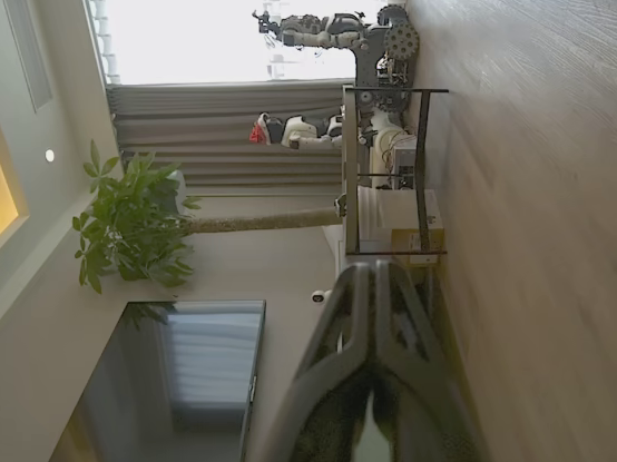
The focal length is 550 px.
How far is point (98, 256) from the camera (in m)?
3.705
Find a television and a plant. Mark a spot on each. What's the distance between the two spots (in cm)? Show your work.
Television: pixel (159, 413), depth ≈ 250.9 cm
Plant: pixel (137, 224), depth ≈ 373.0 cm
Gap in the image plane ≈ 99.1 cm
Depth gap = 373.0 − 250.9 = 122.1 cm
Straight-line distance = √(gap in the image plane² + depth gap²) = √(99.1² + 122.1²) = 157.3 cm
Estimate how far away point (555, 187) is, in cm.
131.7
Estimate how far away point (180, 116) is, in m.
4.240
